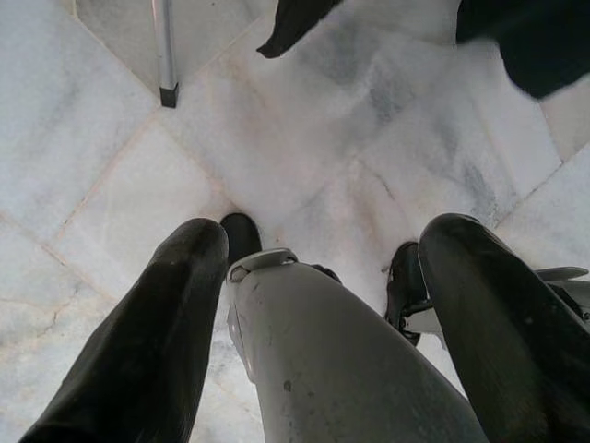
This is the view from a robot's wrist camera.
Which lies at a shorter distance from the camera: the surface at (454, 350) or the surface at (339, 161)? the surface at (454, 350)
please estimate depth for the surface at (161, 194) about 23.7 inches
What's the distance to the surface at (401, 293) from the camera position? about 24.9 inches
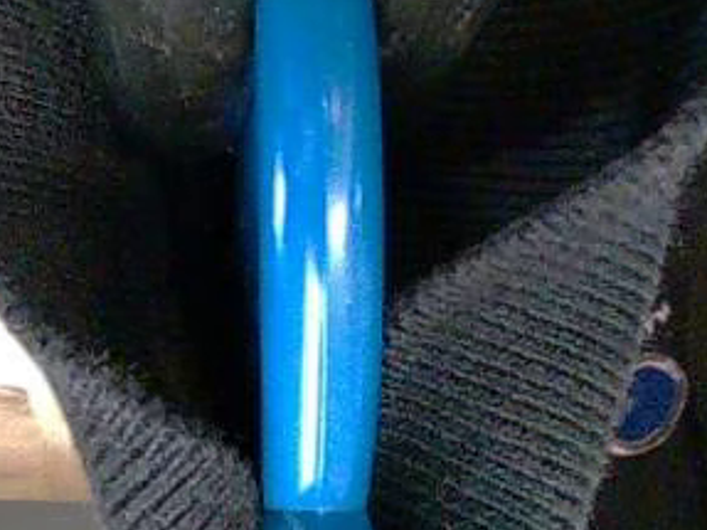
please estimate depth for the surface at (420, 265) about 3.4 inches
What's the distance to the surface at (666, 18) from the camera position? about 3.0 inches
